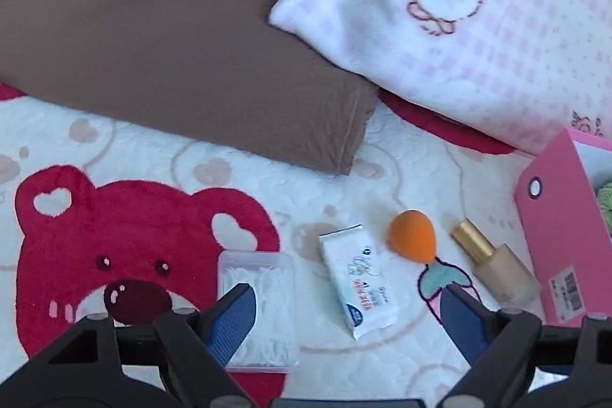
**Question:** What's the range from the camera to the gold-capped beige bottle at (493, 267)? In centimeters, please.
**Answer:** It's roughly 35.6 cm from the lens.

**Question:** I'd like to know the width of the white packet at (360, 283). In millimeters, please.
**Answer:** Just about 44 mm.

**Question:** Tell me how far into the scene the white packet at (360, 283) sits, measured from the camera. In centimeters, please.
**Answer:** 31.4 cm from the camera.

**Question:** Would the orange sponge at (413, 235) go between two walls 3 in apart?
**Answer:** yep

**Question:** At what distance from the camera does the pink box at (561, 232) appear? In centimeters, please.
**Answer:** 35.7 cm from the camera.

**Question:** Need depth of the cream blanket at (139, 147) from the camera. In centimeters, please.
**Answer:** Depth: 32.6 cm.

